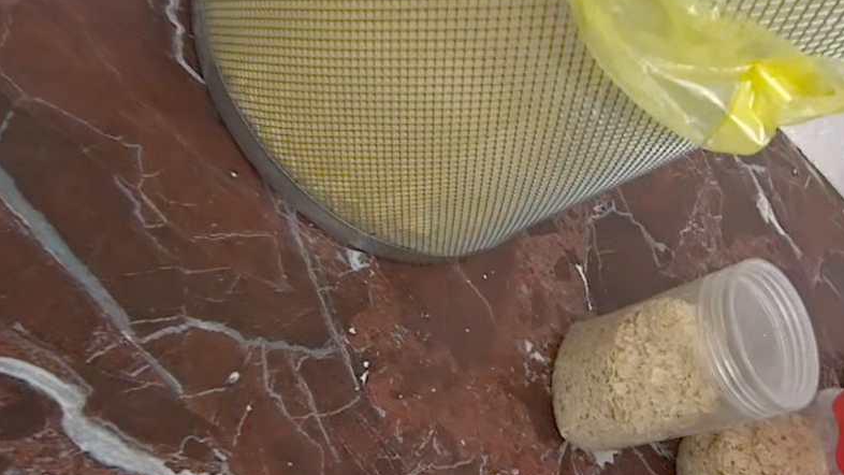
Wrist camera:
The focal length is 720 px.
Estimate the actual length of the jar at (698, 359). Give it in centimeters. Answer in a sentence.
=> The actual length of the jar at (698, 359) is close to 12.8 cm.
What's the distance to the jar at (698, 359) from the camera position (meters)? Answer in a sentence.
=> The estimated depth of the jar at (698, 359) from the camera is 0.318 m.
